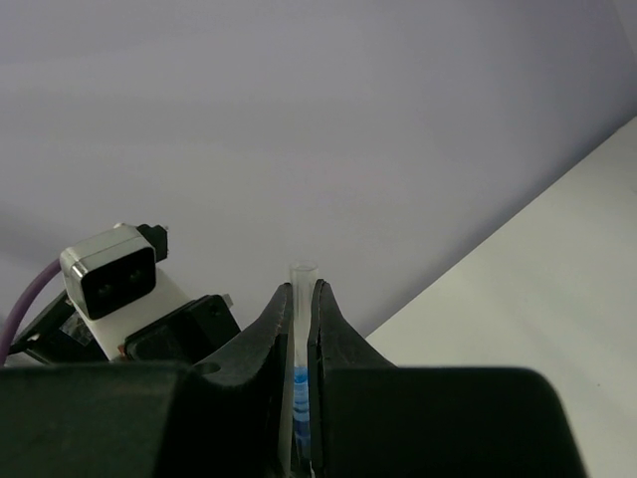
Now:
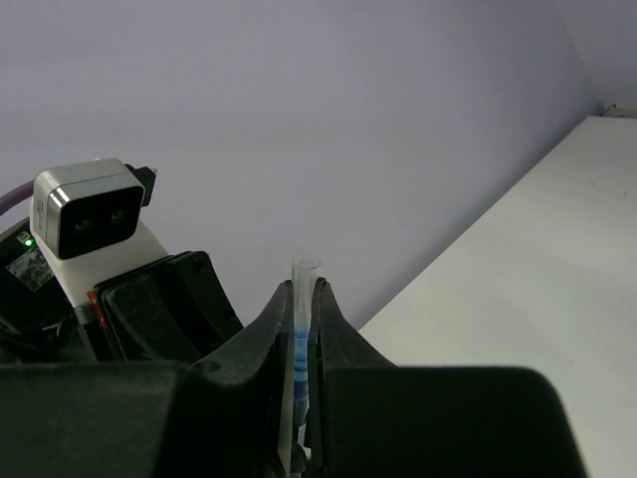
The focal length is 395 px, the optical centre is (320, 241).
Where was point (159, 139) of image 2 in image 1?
[187, 139]
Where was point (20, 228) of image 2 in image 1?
moved
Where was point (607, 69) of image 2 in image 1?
out of view
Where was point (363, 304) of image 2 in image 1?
[385, 307]
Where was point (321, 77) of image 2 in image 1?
[352, 77]
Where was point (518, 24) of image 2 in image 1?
[564, 23]
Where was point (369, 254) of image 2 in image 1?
[393, 258]
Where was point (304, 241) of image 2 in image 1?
[327, 243]
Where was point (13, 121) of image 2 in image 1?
[46, 119]
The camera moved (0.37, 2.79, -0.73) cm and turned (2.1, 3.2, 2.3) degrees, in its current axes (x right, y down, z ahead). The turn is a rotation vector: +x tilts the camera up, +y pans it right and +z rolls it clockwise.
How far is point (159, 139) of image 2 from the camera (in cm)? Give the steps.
Same point in image 1: (187, 139)
Lens distortion: small
With the camera's turn undone = (187, 139) rotated by (-2.1, -3.2, -2.3) degrees = (159, 158)
Parallax in y = 158 − 139 = 19 px
Pixels from centre = 158 − 241 = -83 px
Depth = (focal length × move down − pixels from centre × move ahead) / parallax = (395 × 2.79 − (-83) × (-0.73)) / 19 = (1102.05 − 60.59) / 19 = 1041.46 / 19 = 54.8 cm
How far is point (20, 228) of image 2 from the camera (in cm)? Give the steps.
Same point in image 1: it moved, so can't triangulate
Estimated depth ≈ 21.7 cm
